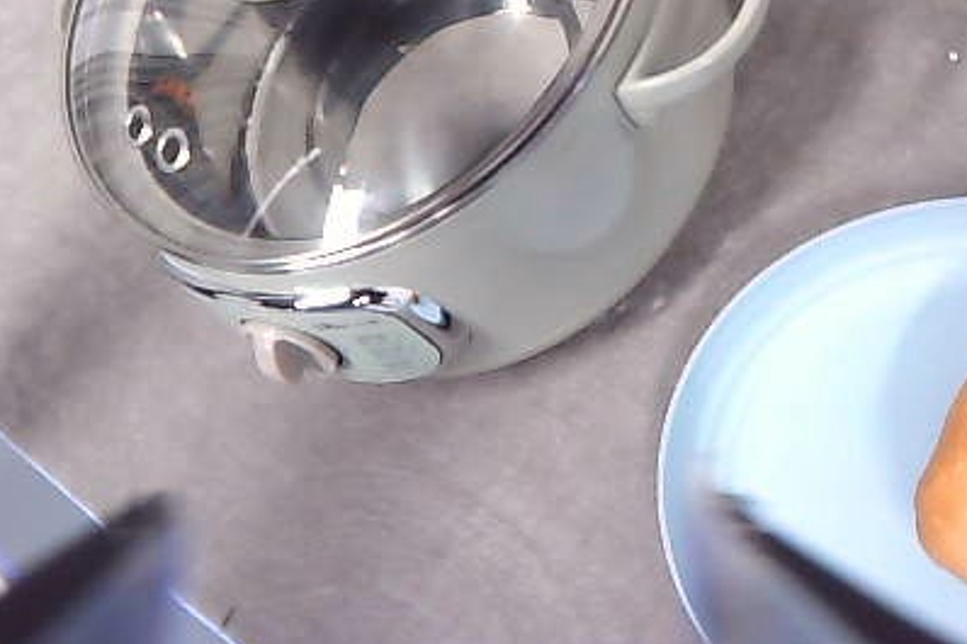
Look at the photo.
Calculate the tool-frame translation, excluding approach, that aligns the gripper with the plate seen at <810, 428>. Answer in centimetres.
13.5 centimetres right, 11.5 centimetres down

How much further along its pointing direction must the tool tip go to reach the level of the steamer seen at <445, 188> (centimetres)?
roughly 21.8 centimetres

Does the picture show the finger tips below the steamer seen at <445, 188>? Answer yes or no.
yes

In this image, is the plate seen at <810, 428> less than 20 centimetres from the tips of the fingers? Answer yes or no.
no

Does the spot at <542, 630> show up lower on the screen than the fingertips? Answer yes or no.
yes

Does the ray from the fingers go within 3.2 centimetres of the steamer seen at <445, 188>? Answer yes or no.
yes

